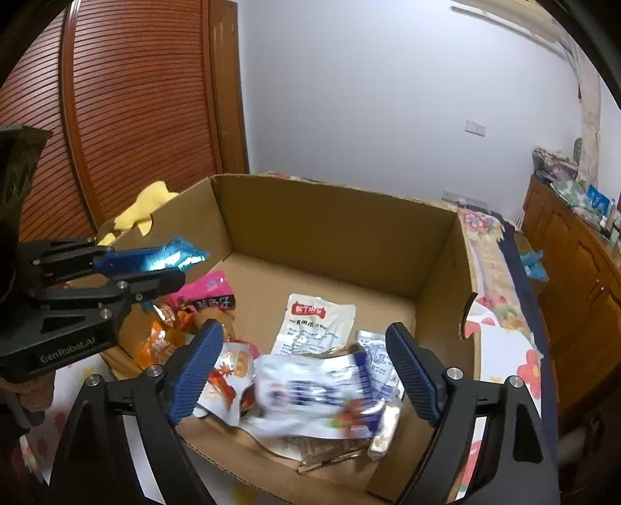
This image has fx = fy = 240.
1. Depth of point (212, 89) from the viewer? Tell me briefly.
The picture puts point (212, 89) at a depth of 87.5 centimeters.
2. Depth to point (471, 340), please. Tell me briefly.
In camera coordinates, point (471, 340) has a depth of 9.9 centimeters.
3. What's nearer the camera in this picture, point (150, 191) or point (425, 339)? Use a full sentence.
Of the two, point (150, 191) and point (425, 339), the one nearest the camera is point (425, 339).
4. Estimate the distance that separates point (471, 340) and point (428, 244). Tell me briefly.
The distance from point (471, 340) to point (428, 244) is 13.9 centimeters.
